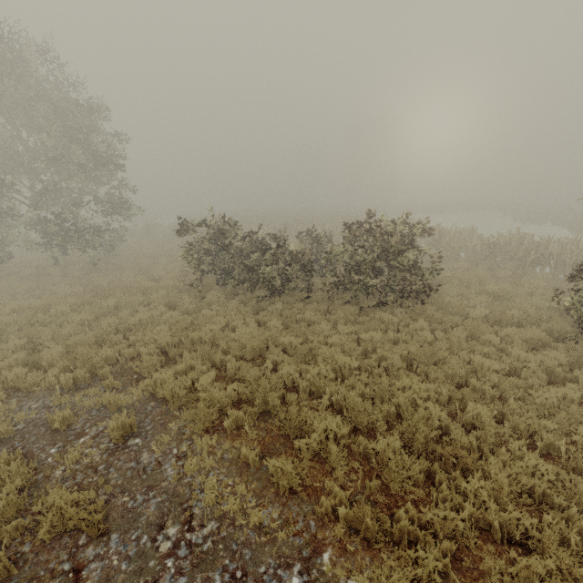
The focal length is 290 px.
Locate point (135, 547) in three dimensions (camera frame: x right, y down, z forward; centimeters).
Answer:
(-212, 348, 395)

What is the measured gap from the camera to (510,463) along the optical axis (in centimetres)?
467

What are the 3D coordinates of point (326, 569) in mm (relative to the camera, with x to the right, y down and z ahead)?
(440, 3489, 3654)

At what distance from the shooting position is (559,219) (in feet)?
104

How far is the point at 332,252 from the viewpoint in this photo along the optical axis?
10.9 metres

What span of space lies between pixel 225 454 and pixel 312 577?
2345 mm

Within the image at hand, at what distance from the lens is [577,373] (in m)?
6.81

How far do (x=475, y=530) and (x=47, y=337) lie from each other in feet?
38.3

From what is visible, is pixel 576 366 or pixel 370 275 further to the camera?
pixel 370 275

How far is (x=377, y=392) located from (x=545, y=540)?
309cm

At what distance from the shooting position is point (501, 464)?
14.8 ft

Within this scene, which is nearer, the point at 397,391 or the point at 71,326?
the point at 397,391

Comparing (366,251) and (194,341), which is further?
(366,251)

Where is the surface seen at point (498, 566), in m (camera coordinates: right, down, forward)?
(2.49, 3.30, 3.50)

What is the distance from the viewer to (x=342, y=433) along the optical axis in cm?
510

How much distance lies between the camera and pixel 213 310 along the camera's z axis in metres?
11.1

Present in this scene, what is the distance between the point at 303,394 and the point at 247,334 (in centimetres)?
296

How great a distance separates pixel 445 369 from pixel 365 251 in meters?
5.49

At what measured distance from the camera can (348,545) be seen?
12.7ft

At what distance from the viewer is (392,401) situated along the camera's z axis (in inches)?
233

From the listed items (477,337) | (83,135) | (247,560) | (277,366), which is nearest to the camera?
(247,560)

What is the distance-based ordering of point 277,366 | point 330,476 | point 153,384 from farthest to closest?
1. point 277,366
2. point 153,384
3. point 330,476

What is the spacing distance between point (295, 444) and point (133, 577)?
2.83 metres
